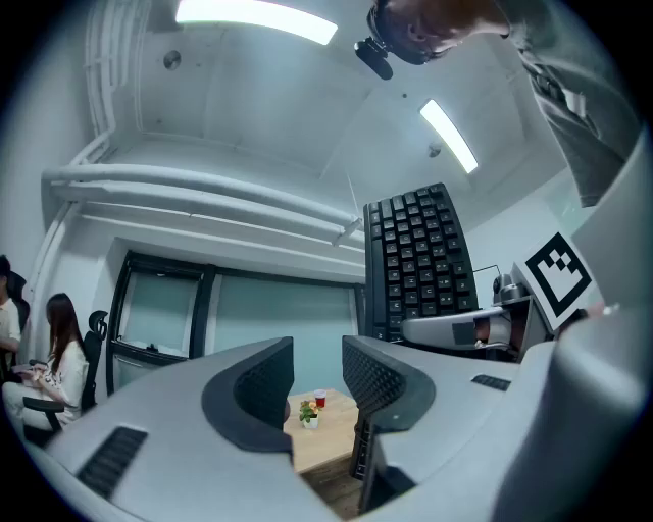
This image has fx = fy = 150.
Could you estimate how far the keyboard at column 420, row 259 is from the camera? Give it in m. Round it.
0.17 m
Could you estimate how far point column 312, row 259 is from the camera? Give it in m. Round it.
1.45 m
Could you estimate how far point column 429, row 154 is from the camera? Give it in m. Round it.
1.50 m
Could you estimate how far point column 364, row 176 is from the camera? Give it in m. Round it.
2.01 m
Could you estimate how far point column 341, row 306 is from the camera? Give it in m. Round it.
1.75 m
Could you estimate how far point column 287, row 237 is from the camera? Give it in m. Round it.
1.30 m
